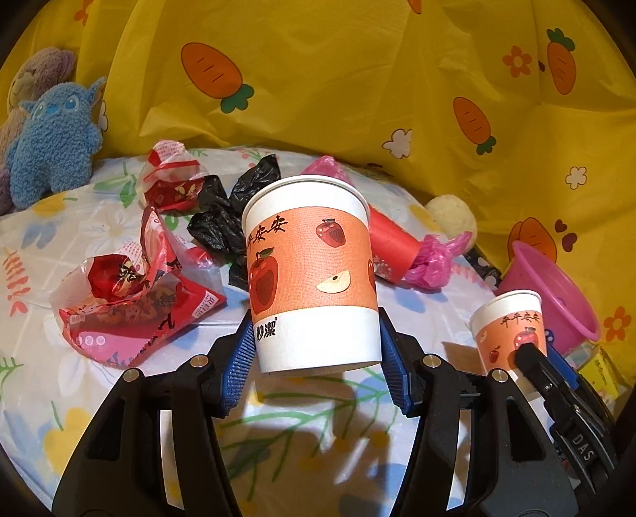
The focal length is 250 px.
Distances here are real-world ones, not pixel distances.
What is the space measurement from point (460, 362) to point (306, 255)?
205 millimetres

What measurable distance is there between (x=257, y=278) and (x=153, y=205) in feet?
0.708

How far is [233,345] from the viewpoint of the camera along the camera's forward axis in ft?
0.282

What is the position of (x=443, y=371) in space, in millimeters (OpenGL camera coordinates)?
(42, -38, -68)

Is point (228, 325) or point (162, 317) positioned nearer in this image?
point (162, 317)

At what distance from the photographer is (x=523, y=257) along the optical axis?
26.3cm

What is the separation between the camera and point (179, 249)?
158 mm

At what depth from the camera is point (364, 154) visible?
1.363 ft

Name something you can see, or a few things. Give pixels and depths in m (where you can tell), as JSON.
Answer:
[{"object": "blue plush toy", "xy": [54, 147]}, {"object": "yellow carrot-print curtain", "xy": [339, 78], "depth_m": 0.299}, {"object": "flowered counter", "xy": [98, 400]}, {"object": "crumpled black plastic bag", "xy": [223, 215], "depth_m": 0.202}, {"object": "apple-print paper cup", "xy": [311, 276], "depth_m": 0.089}, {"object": "pink bucket", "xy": [560, 296]}]

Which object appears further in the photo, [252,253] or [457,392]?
[252,253]

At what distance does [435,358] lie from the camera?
7.5cm

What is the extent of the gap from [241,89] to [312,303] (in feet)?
1.391

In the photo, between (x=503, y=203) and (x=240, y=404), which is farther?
(x=503, y=203)

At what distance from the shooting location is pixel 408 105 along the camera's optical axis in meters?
0.331

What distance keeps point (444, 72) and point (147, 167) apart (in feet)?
1.852

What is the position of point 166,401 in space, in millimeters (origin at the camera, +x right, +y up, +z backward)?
(-52, -49, -61)

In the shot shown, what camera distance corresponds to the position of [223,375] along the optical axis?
0.235 feet

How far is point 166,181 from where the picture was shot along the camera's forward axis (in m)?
0.216
